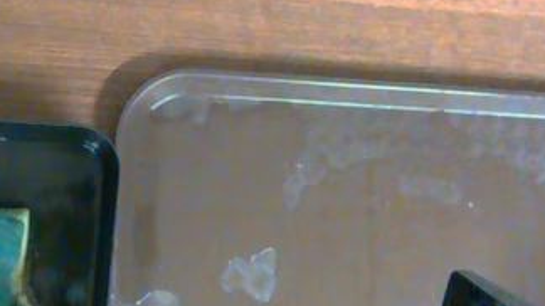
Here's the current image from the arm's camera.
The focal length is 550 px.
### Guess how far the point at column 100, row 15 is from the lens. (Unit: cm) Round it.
35 centimeters

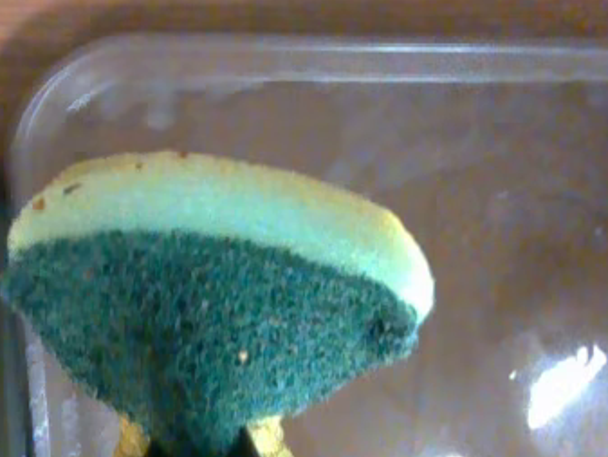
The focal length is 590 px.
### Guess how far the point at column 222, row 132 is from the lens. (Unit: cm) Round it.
23 centimeters

